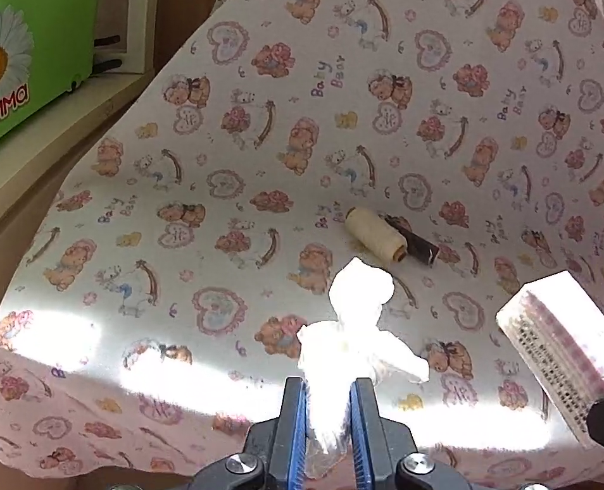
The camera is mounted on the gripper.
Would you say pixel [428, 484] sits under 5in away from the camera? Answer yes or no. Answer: Yes
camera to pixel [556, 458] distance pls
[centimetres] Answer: Roughly 18.2cm
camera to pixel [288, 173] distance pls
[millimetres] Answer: Roughly 333mm
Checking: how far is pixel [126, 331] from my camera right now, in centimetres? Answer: Roughly 20.1cm
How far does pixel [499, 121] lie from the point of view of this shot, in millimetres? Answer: Roughly 312mm
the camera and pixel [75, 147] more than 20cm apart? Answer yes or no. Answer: Yes
